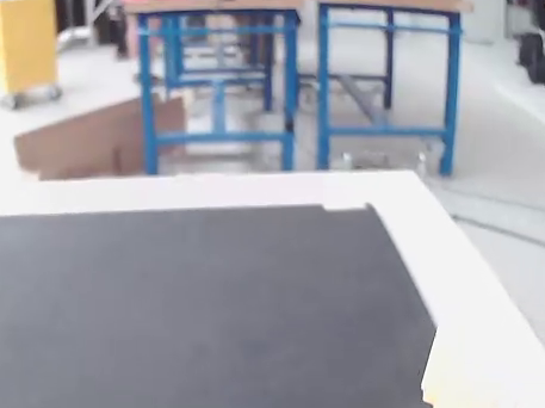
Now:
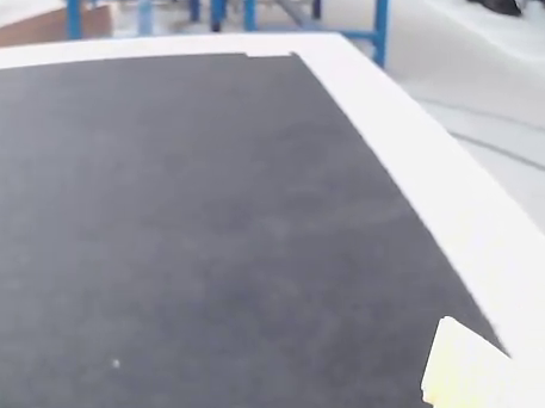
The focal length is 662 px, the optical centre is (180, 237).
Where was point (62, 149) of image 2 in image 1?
[145, 327]
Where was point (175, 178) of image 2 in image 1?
[253, 369]
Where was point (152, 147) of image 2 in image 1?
[231, 330]
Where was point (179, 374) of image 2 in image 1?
out of view
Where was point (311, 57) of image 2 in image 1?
[385, 207]
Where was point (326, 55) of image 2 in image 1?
[399, 203]
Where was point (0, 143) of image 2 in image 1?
[84, 313]
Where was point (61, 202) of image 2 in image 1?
[146, 393]
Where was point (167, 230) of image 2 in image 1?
out of view
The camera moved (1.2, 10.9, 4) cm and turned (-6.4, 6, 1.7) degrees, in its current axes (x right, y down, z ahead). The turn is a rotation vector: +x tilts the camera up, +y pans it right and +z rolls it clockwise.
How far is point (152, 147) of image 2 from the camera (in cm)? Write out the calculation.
Same point in image 1: (231, 330)
Lens distortion: small
Corrected for the turn = (231, 330) rotated by (6.4, -6, -1.7) degrees = (163, 255)
Shift in y = 255 − 147 = 108 px
Pixels from centre = 255 − 237 = 18 px
Depth = (focal length × move down − pixels from centre × move ahead) / shift = (662 × 10.9 − 18 × 4) / 108 = (7215.8 − 72) / 108 = 7143.8 / 108 = 66.1 cm
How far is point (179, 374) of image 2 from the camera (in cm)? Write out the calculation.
Same point in image 1: out of view, so can't triangulate
Estimated depth ≈ 37.6 cm
